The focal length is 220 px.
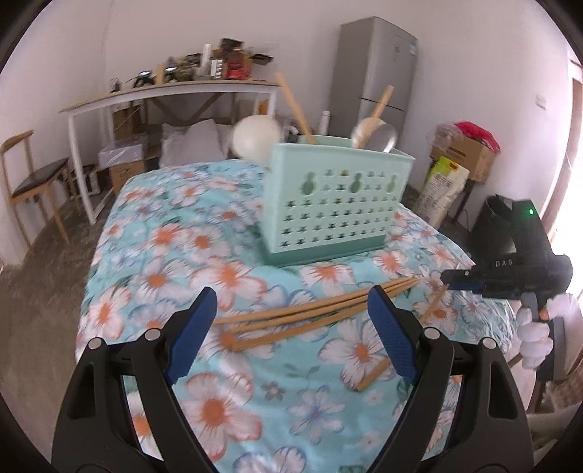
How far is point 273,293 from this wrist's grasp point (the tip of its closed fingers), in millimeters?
97

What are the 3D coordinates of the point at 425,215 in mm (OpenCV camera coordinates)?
(973, -115, 1440)

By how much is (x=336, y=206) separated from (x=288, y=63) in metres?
2.34

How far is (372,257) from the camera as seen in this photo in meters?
0.29

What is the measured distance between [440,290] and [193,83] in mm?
1088

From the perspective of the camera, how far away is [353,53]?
5.393ft

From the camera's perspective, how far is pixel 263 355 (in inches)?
6.52

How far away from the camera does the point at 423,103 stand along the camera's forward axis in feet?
5.67

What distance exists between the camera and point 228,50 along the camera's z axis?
1350mm

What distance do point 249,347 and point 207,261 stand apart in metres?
0.10

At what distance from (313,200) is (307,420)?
0.672 ft

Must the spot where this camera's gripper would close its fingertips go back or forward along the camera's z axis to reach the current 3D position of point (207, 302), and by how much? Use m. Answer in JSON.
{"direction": "back", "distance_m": 0.031}

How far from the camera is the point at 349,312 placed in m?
0.21

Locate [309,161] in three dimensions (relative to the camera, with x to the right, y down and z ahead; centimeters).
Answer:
(1.5, -6.6, 20.2)

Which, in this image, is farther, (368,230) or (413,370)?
(368,230)

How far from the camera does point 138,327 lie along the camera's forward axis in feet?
0.49

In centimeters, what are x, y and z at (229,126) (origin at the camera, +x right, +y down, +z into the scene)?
(-47.7, -78.3, 149.4)

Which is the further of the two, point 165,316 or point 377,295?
point 165,316

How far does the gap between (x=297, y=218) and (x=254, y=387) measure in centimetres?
17.0

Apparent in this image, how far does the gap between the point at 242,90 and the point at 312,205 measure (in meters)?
0.95

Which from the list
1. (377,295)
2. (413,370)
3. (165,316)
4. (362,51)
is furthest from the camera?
(362,51)

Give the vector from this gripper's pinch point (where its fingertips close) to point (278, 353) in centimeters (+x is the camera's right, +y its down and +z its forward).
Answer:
(-1.2, 6.9, 3.9)

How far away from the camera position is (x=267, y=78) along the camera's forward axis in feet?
6.17

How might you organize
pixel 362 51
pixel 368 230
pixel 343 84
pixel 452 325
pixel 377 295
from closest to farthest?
1. pixel 377 295
2. pixel 452 325
3. pixel 368 230
4. pixel 362 51
5. pixel 343 84

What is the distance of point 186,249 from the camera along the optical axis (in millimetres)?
232

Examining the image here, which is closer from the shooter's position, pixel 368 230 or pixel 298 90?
pixel 368 230

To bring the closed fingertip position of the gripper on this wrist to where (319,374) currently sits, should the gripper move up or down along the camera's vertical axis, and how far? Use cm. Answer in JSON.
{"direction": "down", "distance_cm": 8.4}
